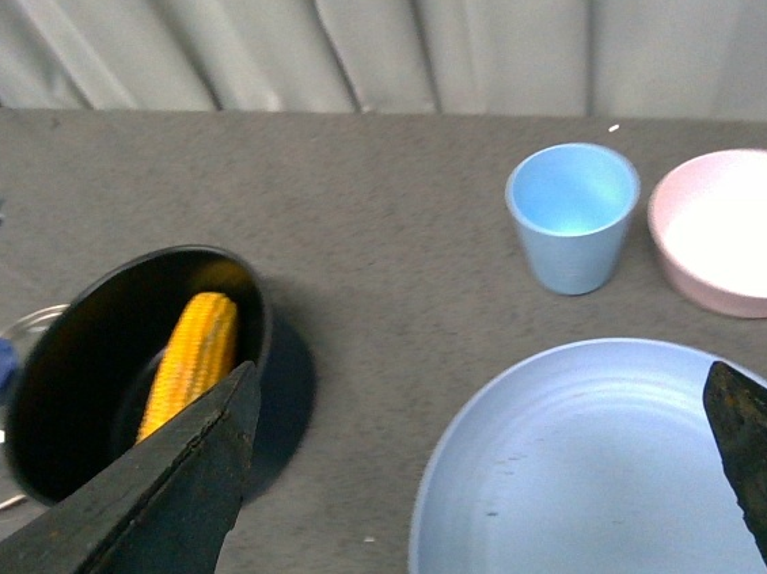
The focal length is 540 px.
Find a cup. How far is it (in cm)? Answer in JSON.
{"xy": [570, 193], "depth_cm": 37.0}
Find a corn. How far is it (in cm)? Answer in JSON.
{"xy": [200, 353], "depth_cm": 37.0}
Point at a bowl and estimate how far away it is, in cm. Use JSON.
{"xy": [755, 227], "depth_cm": 37.4}
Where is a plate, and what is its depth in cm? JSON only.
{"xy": [577, 466], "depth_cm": 30.9}
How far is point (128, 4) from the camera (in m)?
0.53
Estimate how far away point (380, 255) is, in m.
0.45
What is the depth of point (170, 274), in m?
0.39
